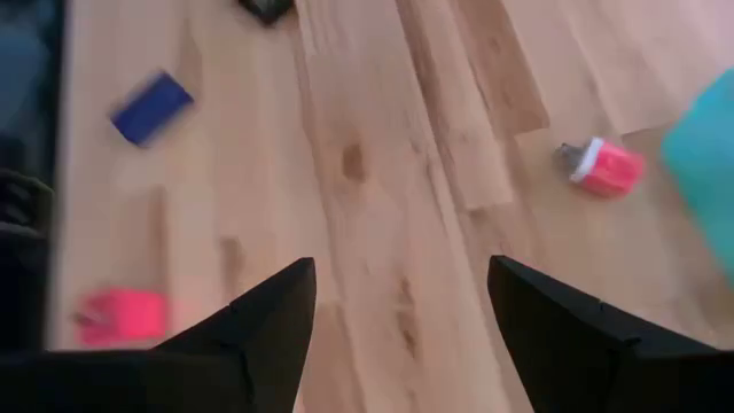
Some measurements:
Compared with the jaws, the pink plug at (608, 168) is off to the right.
Along the gripper's pointing direction, the pink plug at (608, 168) lies ahead of the fingertips by 13.5 cm.
